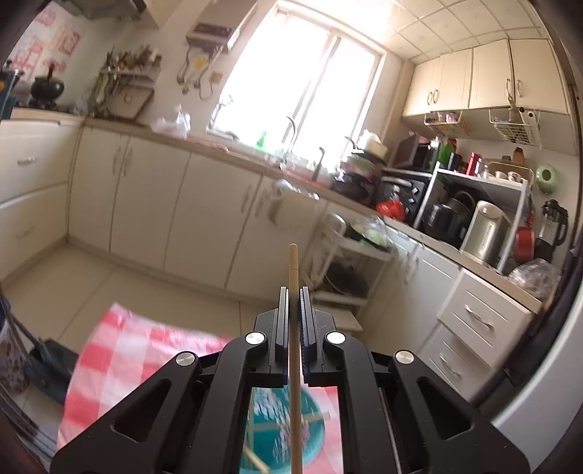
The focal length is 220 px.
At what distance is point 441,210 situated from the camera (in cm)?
104.3

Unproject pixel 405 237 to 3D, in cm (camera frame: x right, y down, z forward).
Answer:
(59.9, 0.1, 105.8)

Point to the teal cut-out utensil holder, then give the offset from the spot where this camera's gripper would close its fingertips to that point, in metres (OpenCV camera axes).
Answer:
[276, 430], offset (-0.015, 0.185, 0.055)

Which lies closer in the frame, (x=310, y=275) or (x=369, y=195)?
(x=310, y=275)

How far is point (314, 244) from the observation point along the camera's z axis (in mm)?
1225

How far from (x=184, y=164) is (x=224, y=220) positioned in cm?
34.5

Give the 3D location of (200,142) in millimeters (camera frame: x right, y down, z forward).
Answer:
(-424, -450, 944)

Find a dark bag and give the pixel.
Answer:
[47,364]

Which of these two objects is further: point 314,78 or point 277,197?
point 314,78

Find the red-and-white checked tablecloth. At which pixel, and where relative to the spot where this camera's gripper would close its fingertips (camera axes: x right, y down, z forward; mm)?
[120,357], offset (-278, 164, 120)

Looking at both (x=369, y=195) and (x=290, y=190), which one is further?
(x=369, y=195)

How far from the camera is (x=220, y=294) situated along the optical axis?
1.227 meters

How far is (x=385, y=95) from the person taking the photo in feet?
5.052

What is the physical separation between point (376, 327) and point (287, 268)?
0.591m

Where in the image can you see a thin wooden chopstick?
[293, 265]

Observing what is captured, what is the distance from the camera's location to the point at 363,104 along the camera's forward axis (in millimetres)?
1614

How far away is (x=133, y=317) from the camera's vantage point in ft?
1.153

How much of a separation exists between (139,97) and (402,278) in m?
2.009

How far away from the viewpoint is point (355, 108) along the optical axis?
5.292 feet

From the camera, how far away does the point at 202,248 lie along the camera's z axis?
111.3 centimetres

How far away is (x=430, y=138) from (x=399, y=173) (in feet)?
1.734

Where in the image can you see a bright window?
(295, 91)
